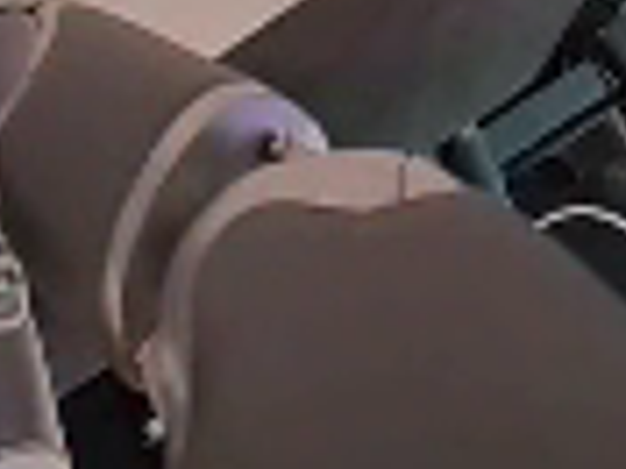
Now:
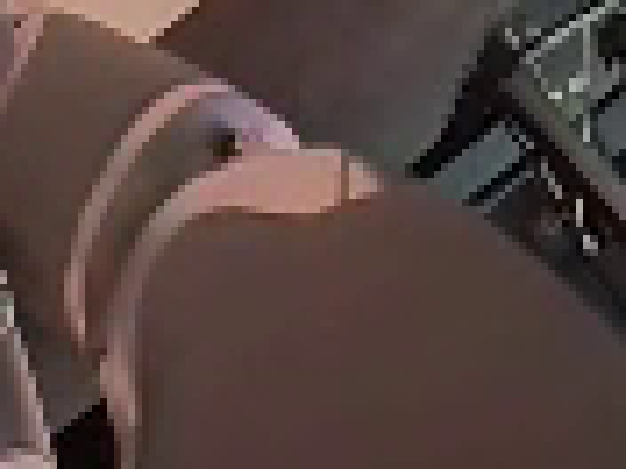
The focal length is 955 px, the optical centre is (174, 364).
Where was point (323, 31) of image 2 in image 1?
out of view
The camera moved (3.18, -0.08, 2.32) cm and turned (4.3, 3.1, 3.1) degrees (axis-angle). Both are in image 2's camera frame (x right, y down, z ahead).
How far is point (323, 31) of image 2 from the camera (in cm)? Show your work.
Match in image 1: out of view, so can't triangulate
Depth by eye ≈ 32.3 cm
